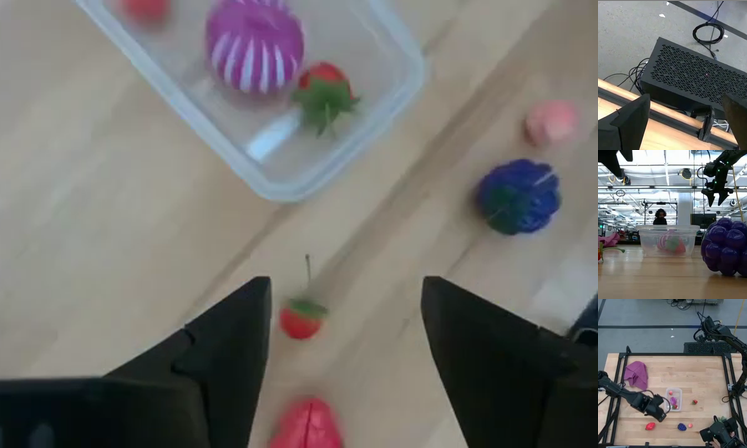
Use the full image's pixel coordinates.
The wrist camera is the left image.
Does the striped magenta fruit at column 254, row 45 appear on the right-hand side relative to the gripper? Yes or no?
No
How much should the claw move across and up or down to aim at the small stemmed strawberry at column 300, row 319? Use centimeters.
left by 1.8, then down by 7.8
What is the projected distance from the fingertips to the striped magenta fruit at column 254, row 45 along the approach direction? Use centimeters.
13.5
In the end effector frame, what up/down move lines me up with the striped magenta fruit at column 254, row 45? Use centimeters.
up by 7.4
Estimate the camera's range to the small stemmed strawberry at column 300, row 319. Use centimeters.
24.1
